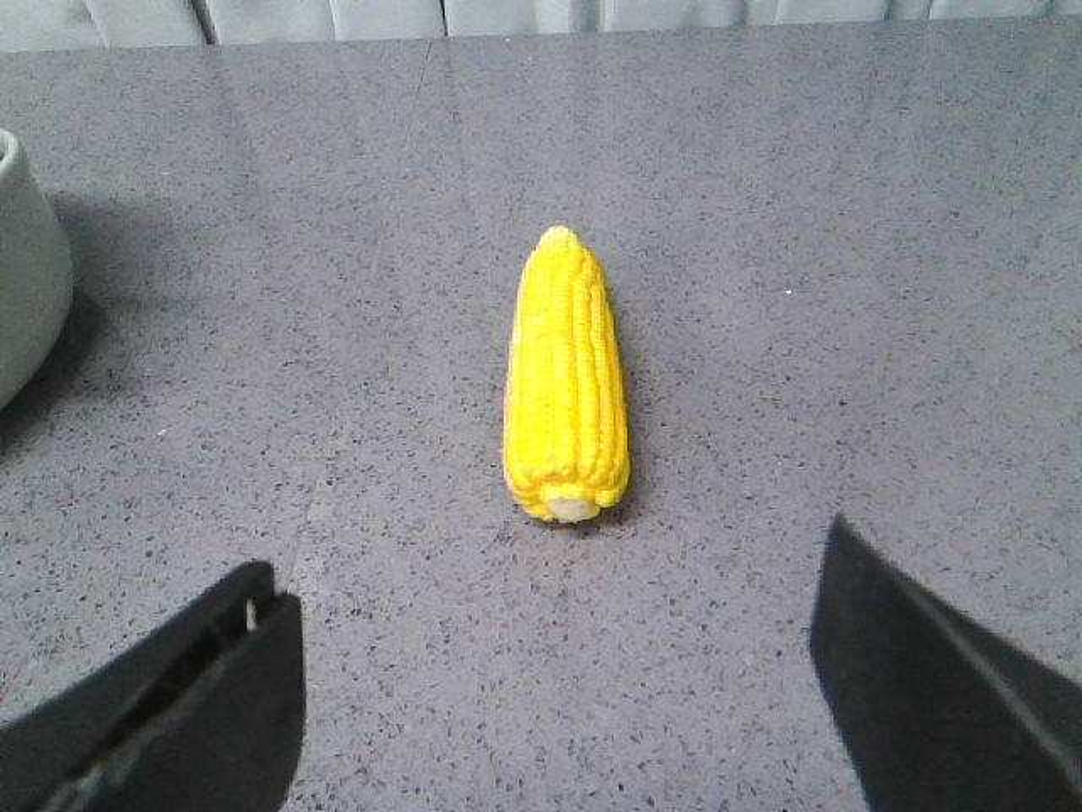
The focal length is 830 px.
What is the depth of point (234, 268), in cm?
48.1
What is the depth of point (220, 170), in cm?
55.7
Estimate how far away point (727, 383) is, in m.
0.40
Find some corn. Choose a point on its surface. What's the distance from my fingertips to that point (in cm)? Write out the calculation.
Where the fingertips would meet: at (557, 614), depth ~ 11.7 cm
Corn: at (565, 422), depth ~ 32.6 cm
Ahead = object depth - fingertip depth = 32.6 - 11.7 = 20.9 cm
Right of the fingertips ~ 0.9 cm
Down from the fingertips ~ -1.8 cm
Straight-line distance = sqrt(ahead**2 + right**2 + down**2) = sqrt(20.9**2 + 0.9**2 + (-1.8)**2) = 21.0 cm
